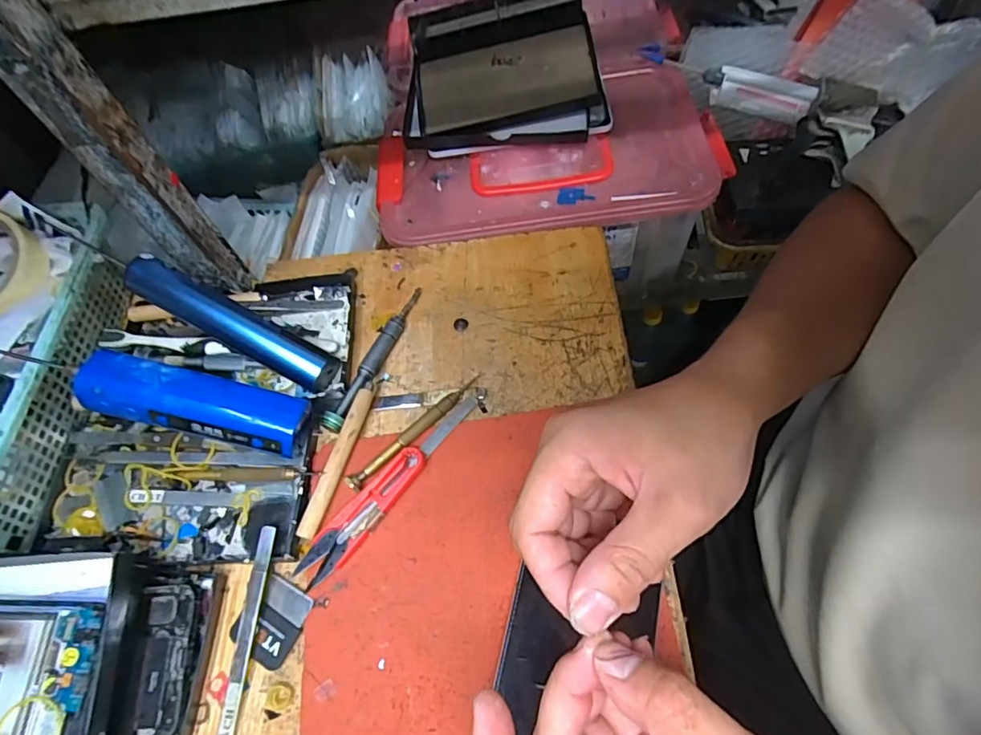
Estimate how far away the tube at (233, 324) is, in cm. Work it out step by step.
Edges: (127, 265), (334, 380)
Physical size across the line of sight ≈ 16.6 cm
Size in the image = sqrt((334 - 127)^2 + (380 - 265)^2) = 237 px
Focal length ≈ 530 px
Depth = focal length * physical size / size in the image = 530 * 16.6 / 237 = 37.1 cm
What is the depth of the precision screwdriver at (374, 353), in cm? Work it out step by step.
Edges: (421, 289), (327, 430)
Physical size across the line of sight ≈ 12.2 cm
Size in the image = sqrt((421 - 327)^2 + (430 - 289)^2) = 169 px
Depth = focal length * physical size / size in the image = 530 * 12.2 / 169 = 38.3 cm
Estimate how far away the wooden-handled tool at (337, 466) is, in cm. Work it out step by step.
Edges: (374, 382), (301, 548)
Physical size across the line of sight ≈ 11.8 cm
Size in the image = sqrt((374 - 301)^2 + (548 - 382)^2) = 181 px
Depth = focal length * physical size / size in the image = 530 * 11.8 / 181 = 34.6 cm
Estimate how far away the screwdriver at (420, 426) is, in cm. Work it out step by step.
Edges: (349, 487), (479, 377)
Physical size across the line of sight ≈ 11.3 cm
Size in the image = sqrt((479 - 349)^2 + (487 - 377)^2) = 170 px
Depth = focal length * physical size / size in the image = 530 * 11.3 / 170 = 35.2 cm
